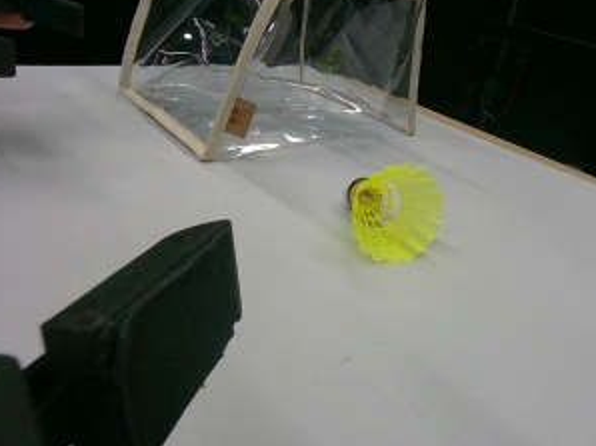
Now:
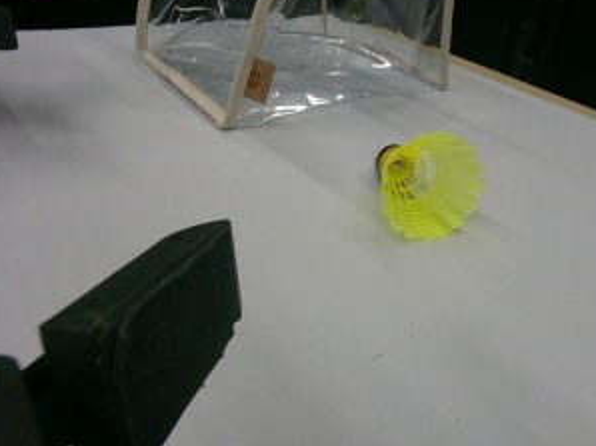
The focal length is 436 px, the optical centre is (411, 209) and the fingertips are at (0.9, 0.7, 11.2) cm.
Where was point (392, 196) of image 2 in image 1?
[361, 224]
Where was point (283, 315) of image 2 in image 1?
[257, 324]
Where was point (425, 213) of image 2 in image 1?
[391, 239]
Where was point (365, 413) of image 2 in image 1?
[334, 411]
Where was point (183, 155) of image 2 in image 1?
[163, 182]
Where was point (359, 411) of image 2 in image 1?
[328, 409]
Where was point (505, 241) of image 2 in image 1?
[464, 265]
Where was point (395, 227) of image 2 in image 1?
[363, 249]
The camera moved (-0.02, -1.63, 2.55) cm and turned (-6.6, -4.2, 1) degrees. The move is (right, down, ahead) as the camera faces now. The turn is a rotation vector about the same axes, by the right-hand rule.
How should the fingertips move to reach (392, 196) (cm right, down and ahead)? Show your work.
Same point in image 1: (361, 224)
Lens distortion: small
With the camera's turn undone = (361, 224) rotated by (6.6, 4.2, -1) degrees = (393, 174)
Disparity in y = 174 − 196 = -22 px
Pixels from centre = 174 − 209 = -35 px
Depth = (focal length × move down − pixels from centre × move ahead) / disparity = (436 × (-1.63) − (-35) × 2.55) / (-22) = (-710.68 − (-89.25)) / (-22) = -621.43 / (-22) = 28.2 cm
Right of the camera = (x − centre x) × depth / focal length = (392 − 411) × 28.2 / 436 = -1.2 cm
Down from the camera = (y − centre y) × depth / focal length = (196 − 209) × 28.2 / 436 = -0.8 cm
Offset = (right, down, depth) − fingertips = (-1.2, -0.8, 28.2) − (0.9, 0.7, 11.2) = (-2.1, -1.5, 17.0) cm
Would the fingertips close on that exact spot? no
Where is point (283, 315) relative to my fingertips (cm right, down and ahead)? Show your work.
Same point in image 1: (257, 324)
Lens distortion: small
With the camera's turn undone = (257, 324) rotated by (6.6, 4.2, -1) degrees = (297, 272)
Disparity in y = 272 − 315 = -43 px
Pixels from centre = 272 − 209 = 63 px
Depth = (focal length × move down − pixels from centre × move ahead) / disparity = (436 × (-1.63) − 63 × 2.55) / (-43) = (-710.68 − 160.65) / (-43) = -871.33 / (-43) = 20.3 cm
Right of the camera = (x − centre x) × depth / focal length = (283 − 411) × 20.3 / 436 = -6.0 cm
Down from the camera = (y − centre y) × depth / focal length = (315 − 209) × 20.3 / 436 = 4.9 cm
Offset = (right, down, depth) − fingertips = (-6.0, 4.9, 20.3) − (0.9, 0.7, 11.2) = (-6.9, 4.2, 9.1) cm
Would the fingertips close on that exact spot? no
